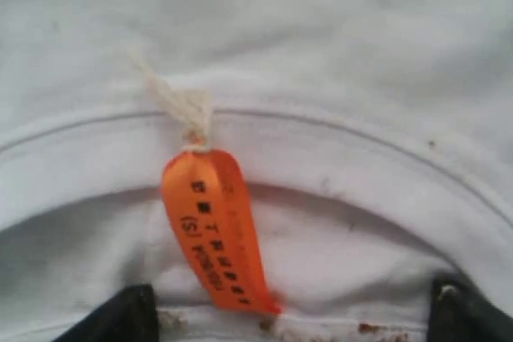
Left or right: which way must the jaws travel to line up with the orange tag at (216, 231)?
left

